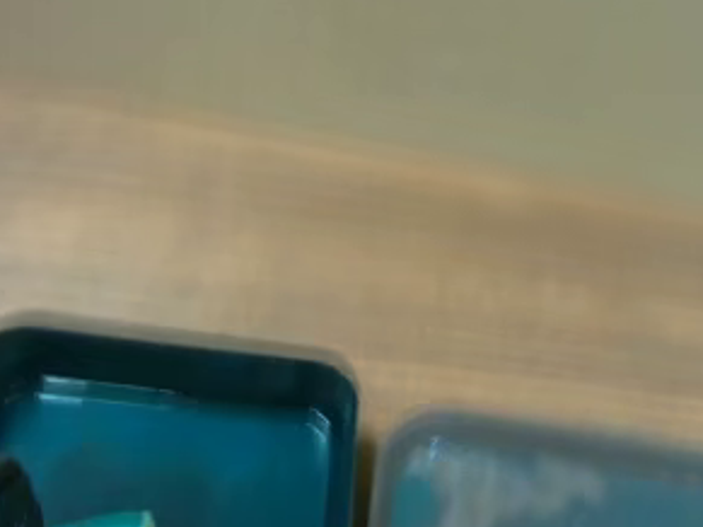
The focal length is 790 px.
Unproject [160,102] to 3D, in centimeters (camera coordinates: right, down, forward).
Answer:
(-15.4, -13.1, 65.2)

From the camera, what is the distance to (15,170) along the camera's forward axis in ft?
1.90

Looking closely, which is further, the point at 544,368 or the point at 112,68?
the point at 112,68

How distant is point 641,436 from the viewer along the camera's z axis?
44.8cm

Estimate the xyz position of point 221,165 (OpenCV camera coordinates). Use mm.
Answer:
(-99, -76, 619)

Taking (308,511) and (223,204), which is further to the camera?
(223,204)

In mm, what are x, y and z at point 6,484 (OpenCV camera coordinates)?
(-40, 26, 98)

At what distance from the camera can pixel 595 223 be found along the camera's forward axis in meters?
0.62

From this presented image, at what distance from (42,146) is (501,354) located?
374 millimetres

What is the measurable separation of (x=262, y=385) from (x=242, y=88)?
0.30m

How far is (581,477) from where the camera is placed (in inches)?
16.38

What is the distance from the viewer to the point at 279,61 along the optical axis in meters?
0.62

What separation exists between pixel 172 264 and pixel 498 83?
28.5cm

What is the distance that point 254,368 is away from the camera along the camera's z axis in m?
0.41

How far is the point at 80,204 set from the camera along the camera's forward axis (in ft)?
1.83

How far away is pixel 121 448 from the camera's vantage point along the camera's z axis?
1.313 ft

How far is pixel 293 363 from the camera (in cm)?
40.8

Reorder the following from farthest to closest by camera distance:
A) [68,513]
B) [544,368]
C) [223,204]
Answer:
[223,204] → [544,368] → [68,513]

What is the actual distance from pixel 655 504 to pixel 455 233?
0.25 meters

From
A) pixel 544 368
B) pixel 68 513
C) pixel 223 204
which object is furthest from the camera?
pixel 223 204

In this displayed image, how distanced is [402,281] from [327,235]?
68 millimetres

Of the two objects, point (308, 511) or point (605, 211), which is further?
point (605, 211)

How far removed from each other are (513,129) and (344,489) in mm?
361
